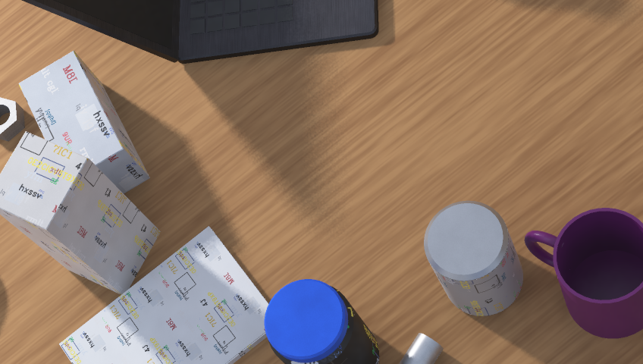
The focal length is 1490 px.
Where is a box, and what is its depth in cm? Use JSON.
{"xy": [75, 213], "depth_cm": 133.4}
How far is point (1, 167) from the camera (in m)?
1.564
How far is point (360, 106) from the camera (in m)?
1.485
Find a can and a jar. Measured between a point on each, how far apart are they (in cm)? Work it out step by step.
Can: at (474, 258), depth: about 127.6 cm
Jar: at (317, 327), depth: about 126.6 cm
Gap in the image plane: about 14.7 cm
Depth gap = 127.6 - 126.6 = 1.0 cm
Total distance = sqrt(gap in the image plane^2 + depth gap^2) = sqrt(14.7^2 + 1.0^2) = 14.7 cm
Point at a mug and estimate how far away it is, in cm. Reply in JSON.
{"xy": [598, 270], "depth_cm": 135.5}
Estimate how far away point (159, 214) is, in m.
1.495
